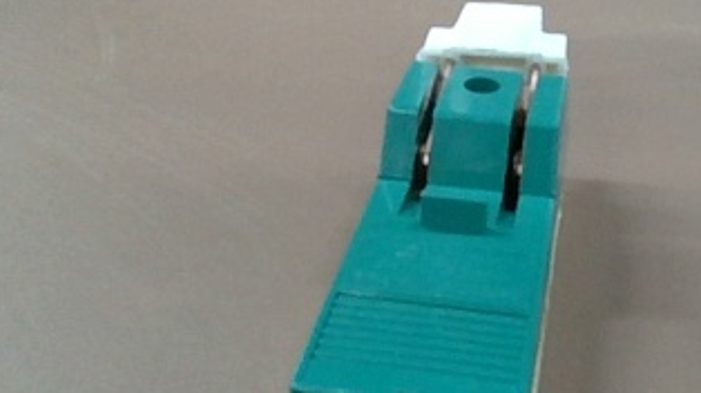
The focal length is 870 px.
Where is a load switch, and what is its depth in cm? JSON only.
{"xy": [438, 286], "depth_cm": 17.8}
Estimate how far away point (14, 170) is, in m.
0.265
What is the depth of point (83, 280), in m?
0.224
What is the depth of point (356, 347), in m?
0.164
